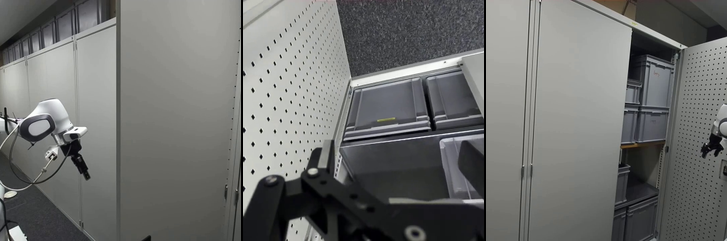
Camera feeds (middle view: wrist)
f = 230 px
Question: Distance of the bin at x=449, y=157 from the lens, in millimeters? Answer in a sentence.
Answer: Seen from the camera, the bin at x=449, y=157 lies at a depth of 869 mm.

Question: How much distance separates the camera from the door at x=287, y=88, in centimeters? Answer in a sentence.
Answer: The door at x=287, y=88 has a depth from the camera of 58.9 cm.

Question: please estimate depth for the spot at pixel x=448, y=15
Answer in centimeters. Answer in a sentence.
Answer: The camera sees the spot at pixel x=448, y=15 at a depth of 114.5 cm.

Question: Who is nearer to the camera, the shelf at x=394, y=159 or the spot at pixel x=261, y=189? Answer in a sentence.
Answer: Looking at the shelf at x=394, y=159 and the spot at pixel x=261, y=189, what sits nearer the lens is the spot at pixel x=261, y=189.

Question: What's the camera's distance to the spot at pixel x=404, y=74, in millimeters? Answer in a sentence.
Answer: In this image, the depth of the spot at pixel x=404, y=74 is roughly 1333 mm.

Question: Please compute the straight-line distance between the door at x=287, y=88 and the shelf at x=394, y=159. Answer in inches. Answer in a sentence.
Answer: The Euclidean distance from the door at x=287, y=88 to the shelf at x=394, y=159 measures 24.7 in.

